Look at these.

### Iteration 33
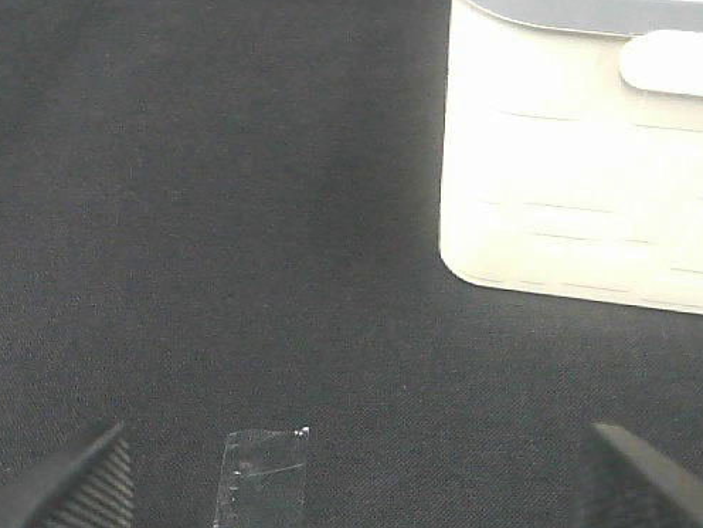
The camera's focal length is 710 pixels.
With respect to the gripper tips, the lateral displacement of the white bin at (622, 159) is 5.3 inches right.

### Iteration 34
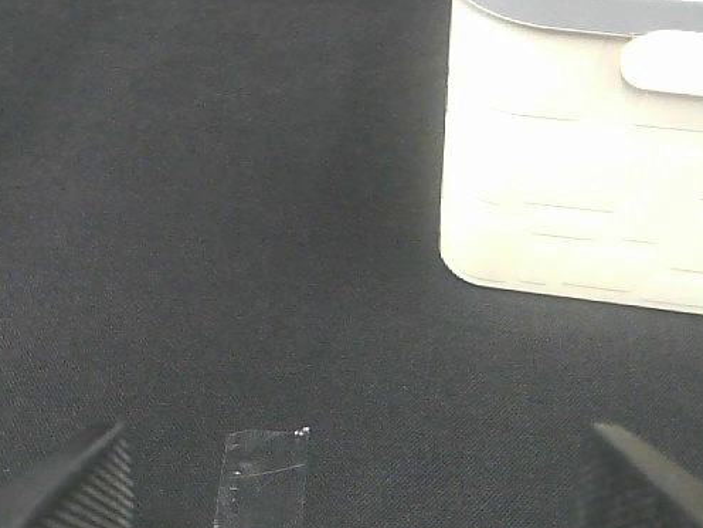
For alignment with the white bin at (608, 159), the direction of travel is right.

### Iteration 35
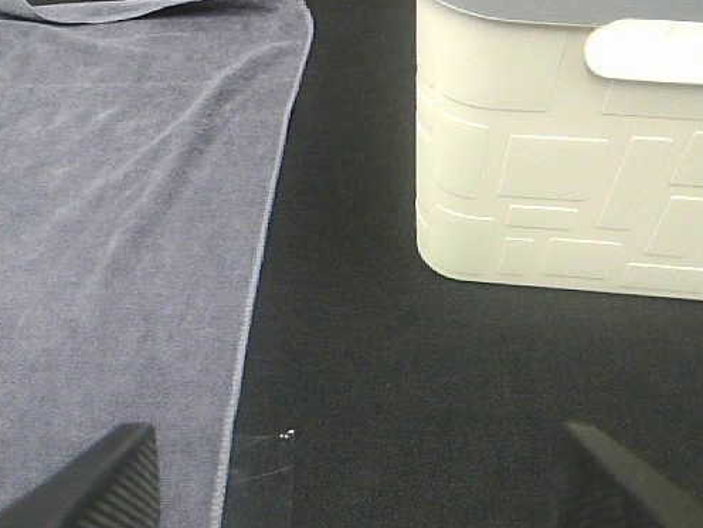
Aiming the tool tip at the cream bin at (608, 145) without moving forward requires 5.0 inches right and 0.6 inches up.
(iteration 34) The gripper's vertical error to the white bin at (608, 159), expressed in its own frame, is 0.3 inches up.
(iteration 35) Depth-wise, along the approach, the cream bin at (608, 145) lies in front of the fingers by 9.4 inches.
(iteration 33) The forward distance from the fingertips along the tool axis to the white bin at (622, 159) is 9.3 inches.
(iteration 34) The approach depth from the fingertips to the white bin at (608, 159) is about 9.4 inches.
